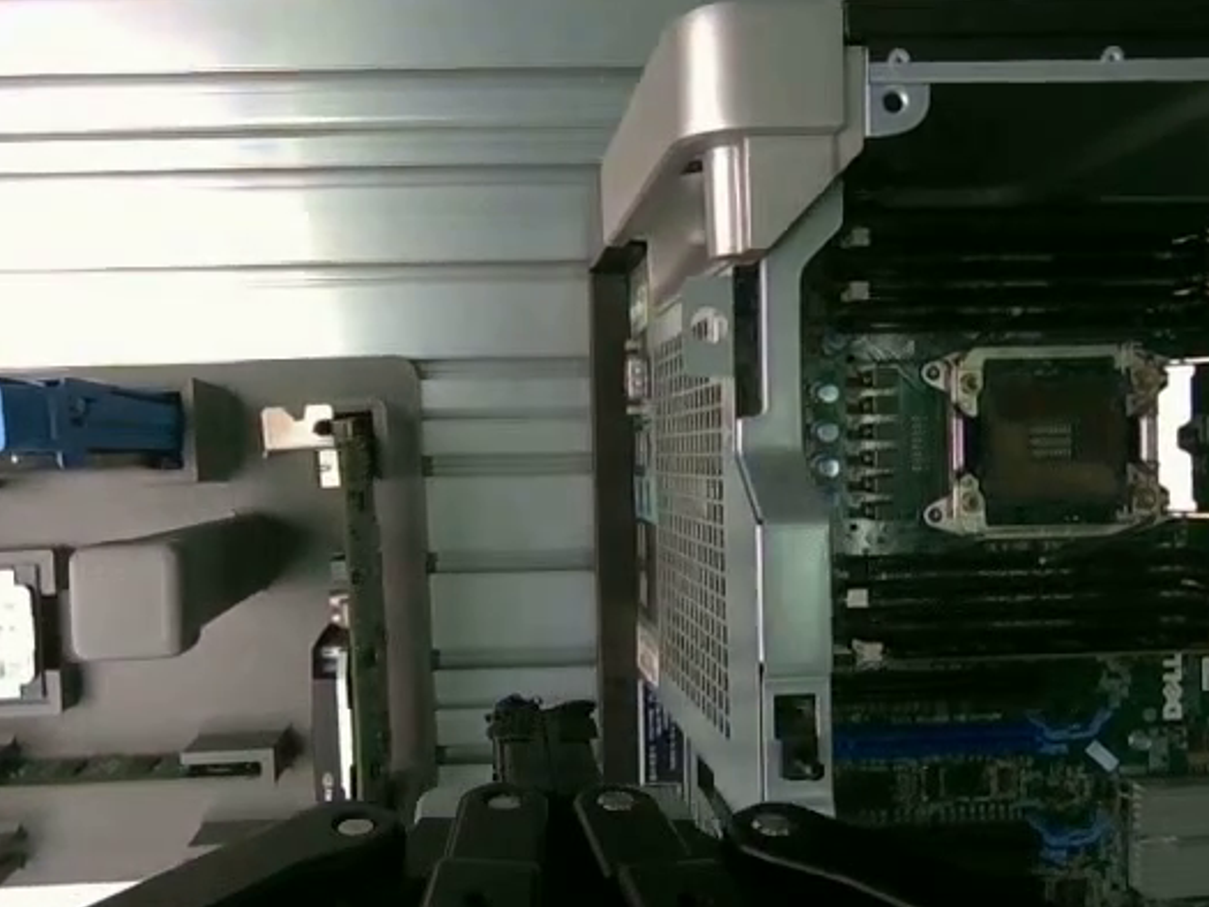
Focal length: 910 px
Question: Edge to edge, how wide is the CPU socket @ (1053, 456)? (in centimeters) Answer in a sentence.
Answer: To grasp the CPU socket @ (1053, 456), the gripper must open about 8.4 centimeters.

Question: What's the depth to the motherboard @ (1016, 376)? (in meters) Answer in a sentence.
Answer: The motherboard @ (1016, 376) lies at roughly 0.358 meters from the camera.

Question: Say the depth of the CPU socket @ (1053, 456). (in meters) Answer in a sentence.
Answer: Seen from the camera, the CPU socket @ (1053, 456) lies at a depth of 0.359 meters.

